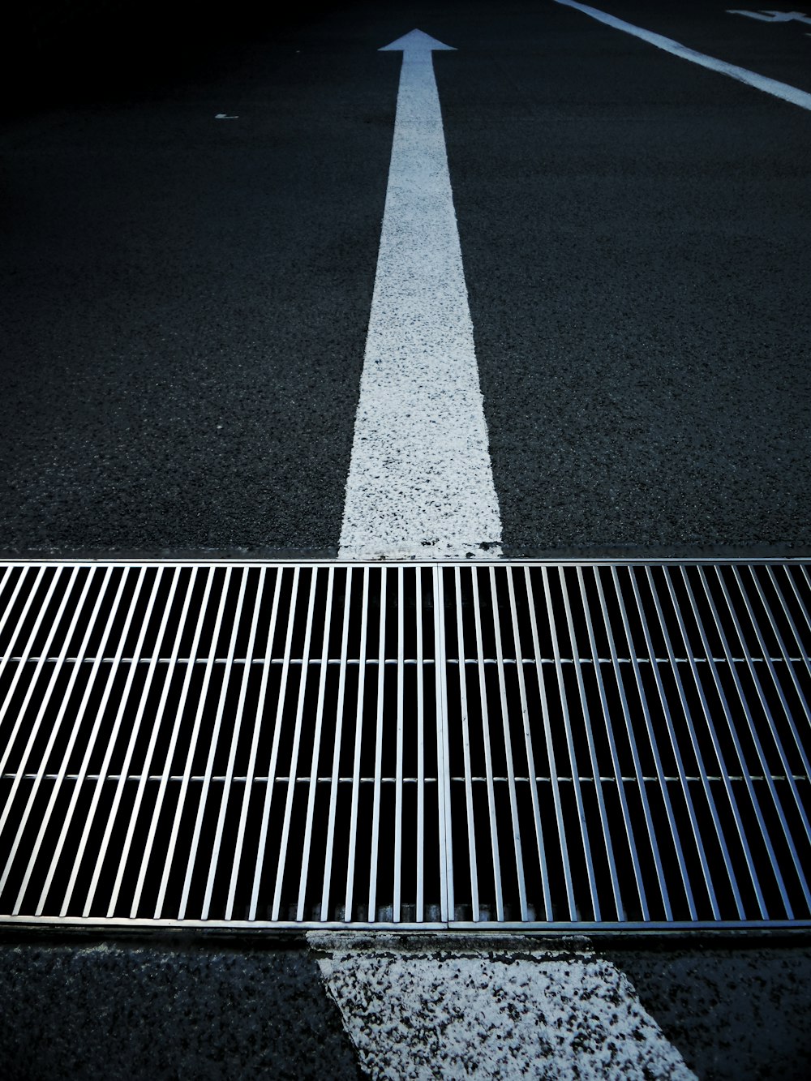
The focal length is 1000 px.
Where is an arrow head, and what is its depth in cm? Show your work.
Position in the image: (415, 45)
Opposite edges: (378, 49), (452, 45)
Size in pixels = sqrt((452 - 378)**2 + (49 - 45)**2) = 74 px
True size ~ 36.0 cm
Depth = focal length * true size / size in pixels = 1000 * 36.0 / 74 = 486.5 cm
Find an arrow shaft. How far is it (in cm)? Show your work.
Position in the image: (418, 361)
Opposite edges: (418, 54), (423, 555)
Size in pixels = sqrt((423 - 418)**2 + (555 - 54)**2) = 501 px
True size ~ 100.0 cm
Depth = focal length * true size / size in pixels = 1000 * 100.0 / 501 = 199.6 cm
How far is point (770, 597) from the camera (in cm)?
165.3
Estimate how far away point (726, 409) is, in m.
1.916
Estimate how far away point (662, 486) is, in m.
1.790
